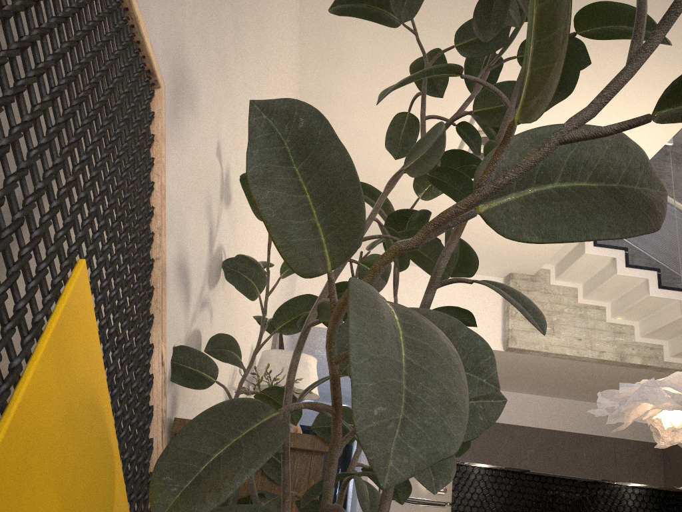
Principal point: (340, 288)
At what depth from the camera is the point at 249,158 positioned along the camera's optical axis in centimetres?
52

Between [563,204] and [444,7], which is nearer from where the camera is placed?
[563,204]

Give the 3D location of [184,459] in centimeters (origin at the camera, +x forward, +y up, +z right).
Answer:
(60, -17, -16)

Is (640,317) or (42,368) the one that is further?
(640,317)

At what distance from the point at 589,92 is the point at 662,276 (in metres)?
3.53

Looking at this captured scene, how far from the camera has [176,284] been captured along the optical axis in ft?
4.76

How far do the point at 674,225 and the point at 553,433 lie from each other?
121 inches

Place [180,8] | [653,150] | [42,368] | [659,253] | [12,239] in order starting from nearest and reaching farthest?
[12,239] < [42,368] < [180,8] < [653,150] < [659,253]

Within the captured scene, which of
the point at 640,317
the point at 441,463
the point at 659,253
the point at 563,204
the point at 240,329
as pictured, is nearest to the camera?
the point at 563,204

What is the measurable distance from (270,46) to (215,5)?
0.99m

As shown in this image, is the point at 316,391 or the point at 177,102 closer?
the point at 177,102

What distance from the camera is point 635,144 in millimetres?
558

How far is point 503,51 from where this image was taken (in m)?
1.45

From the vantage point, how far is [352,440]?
4.80 feet

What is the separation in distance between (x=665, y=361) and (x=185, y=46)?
611 cm

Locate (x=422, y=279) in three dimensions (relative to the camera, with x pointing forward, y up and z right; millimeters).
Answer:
(6373, 95, 882)

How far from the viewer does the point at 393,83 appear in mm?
3741

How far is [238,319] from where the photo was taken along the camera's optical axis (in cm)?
254

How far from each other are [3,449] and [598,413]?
12.8 ft

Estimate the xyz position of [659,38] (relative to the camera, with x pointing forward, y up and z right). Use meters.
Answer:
(0.44, 0.19, 0.24)

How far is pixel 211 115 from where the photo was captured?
5.20ft

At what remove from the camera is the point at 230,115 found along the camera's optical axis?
1.82m

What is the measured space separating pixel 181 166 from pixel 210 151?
0.28m
